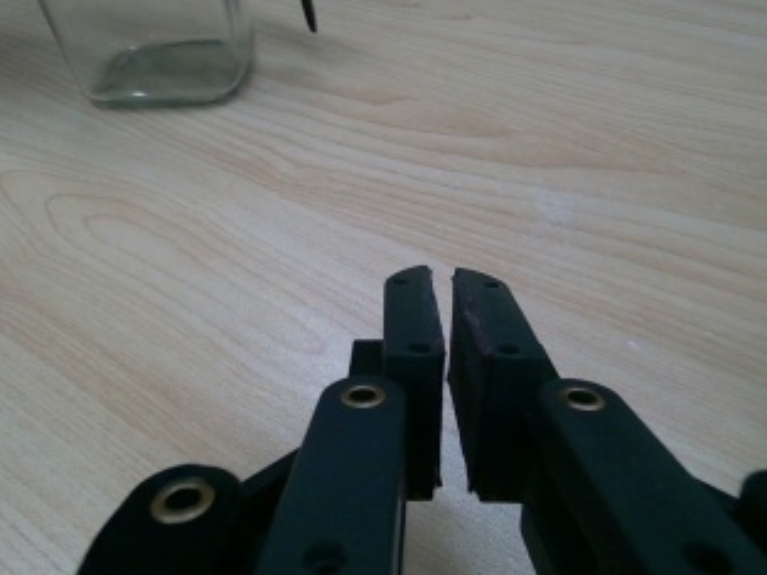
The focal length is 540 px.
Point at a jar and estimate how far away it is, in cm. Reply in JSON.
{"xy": [151, 67], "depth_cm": 25.6}
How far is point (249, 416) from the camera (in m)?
0.13
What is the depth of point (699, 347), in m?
0.15
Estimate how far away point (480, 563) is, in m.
0.11
